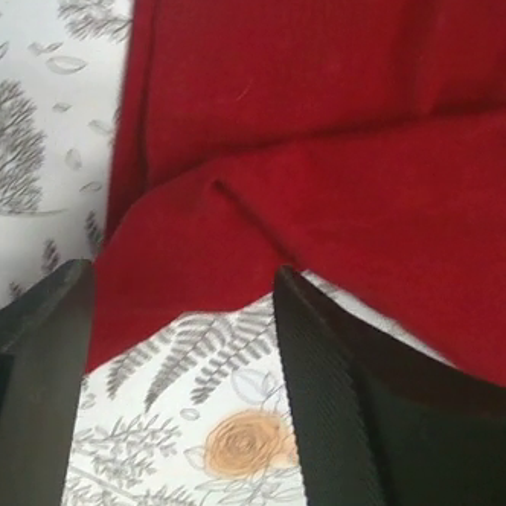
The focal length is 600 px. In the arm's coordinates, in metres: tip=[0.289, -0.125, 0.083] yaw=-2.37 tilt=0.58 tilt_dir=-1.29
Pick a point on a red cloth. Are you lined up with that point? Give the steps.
Red cloth: pixel (403, 90)
Going straight down, the gripper lands at: (130, 199)
Offset right in the picture ≈ 0.106 m
Offset up in the picture ≈ 0.030 m
Picture right, in the arm's axes = (cos(yaw), sin(yaw)) = (cos(-2.37), sin(-2.37)) = (-0.717, -0.697)
Picture up, in the arm's axes = (-sin(yaw), cos(yaw)) = (0.697, -0.717)
Move = offset right · picture right + offset up · picture up = 0.106 · (-0.717, -0.697) + 0.030 · (0.697, -0.717) = (-0.055, -0.095) m
Goal = tip + move = (0.289, -0.125) + (-0.055, -0.095) = (0.234, -0.220) m
Length of the move = √((-0.055)² + (-0.095)²) = 0.110 m
Lined up (within 0.02 m)? 0.110 ≥ 0.02, so no
